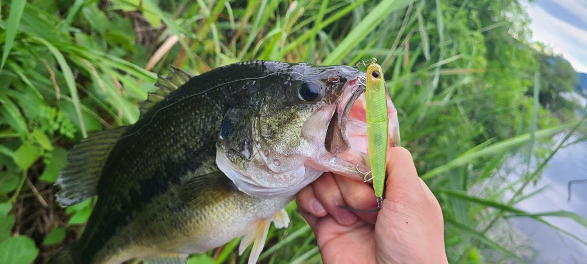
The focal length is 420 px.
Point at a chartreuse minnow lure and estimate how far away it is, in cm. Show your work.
Pixel: (376, 126)
Opposite edges: (374, 58), (379, 206)
Apparent size = √((379 - 374)² + (206 - 58)²) = 148 px
True size ≈ 9.3 cm
Distance = focal length · true size / apparent size = 420 · 9.3 / 148 = 26.4 cm
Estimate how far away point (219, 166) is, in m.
0.329
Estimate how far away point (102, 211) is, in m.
0.386
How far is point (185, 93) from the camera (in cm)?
34.1
